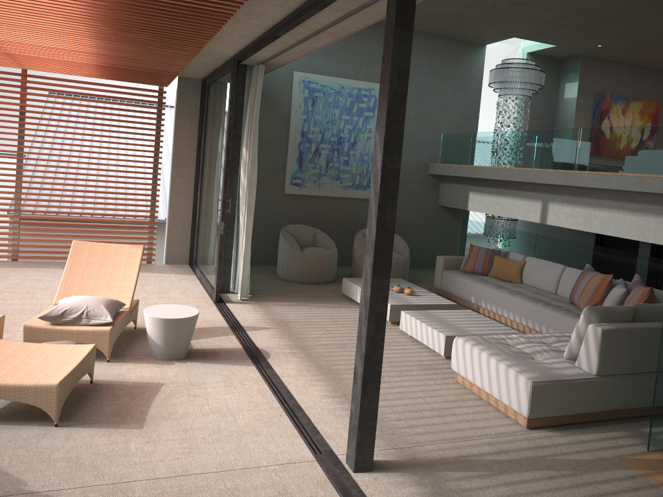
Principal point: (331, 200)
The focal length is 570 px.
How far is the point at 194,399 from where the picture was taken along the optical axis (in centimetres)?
418

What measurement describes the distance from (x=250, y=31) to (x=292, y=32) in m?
0.42

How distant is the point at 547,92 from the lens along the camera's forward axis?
11.5 metres

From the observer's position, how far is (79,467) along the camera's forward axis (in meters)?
3.17

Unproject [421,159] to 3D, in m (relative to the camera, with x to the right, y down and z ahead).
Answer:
(1.66, -0.76, 10.58)

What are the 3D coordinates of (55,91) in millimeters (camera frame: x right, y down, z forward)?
(-4043, -1596, 8377)

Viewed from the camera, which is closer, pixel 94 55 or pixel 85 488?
pixel 85 488

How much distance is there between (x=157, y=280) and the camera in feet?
26.0

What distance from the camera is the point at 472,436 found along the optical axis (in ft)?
12.9

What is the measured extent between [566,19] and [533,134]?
1979mm

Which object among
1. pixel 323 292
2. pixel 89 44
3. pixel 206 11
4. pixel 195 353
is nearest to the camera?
pixel 206 11

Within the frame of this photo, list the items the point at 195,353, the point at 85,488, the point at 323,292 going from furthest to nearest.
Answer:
the point at 323,292, the point at 195,353, the point at 85,488

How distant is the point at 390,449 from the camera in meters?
3.64

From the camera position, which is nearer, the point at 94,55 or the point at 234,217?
the point at 94,55

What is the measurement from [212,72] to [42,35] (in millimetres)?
2795

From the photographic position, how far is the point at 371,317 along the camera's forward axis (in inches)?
129

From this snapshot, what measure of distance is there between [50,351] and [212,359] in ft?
4.48

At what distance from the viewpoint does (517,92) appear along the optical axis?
1046 cm

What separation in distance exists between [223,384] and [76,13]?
10.1 feet

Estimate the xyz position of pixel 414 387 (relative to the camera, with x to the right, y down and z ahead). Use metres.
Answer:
(0.69, 1.55, 4.73)

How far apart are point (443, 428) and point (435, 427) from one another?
0.18 feet

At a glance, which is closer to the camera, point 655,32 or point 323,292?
point 323,292

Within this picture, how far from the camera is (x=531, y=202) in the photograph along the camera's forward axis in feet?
27.6
